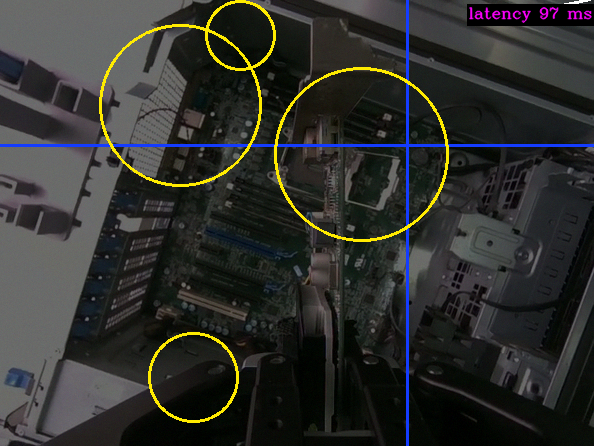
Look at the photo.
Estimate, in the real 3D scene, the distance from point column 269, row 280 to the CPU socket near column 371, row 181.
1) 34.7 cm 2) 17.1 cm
2
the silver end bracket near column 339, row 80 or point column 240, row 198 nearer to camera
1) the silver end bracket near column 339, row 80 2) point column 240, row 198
1
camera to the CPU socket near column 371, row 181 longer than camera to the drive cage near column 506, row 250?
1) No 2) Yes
2
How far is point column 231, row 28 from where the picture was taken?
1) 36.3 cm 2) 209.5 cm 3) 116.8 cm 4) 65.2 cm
1
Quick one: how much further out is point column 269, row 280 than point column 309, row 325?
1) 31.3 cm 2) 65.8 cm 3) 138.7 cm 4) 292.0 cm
1
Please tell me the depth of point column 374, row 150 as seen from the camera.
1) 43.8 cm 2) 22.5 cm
1
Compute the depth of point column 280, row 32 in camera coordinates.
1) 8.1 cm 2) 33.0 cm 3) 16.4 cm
2
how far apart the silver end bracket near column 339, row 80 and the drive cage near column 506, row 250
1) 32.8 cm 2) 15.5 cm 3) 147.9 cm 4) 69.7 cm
1
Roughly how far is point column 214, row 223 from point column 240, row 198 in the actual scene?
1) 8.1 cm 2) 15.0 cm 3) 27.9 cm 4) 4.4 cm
4
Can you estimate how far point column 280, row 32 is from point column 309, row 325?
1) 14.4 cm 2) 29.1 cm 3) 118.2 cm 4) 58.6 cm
2
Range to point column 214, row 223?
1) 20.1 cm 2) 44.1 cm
2
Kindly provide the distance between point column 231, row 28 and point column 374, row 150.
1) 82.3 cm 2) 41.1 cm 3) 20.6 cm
3
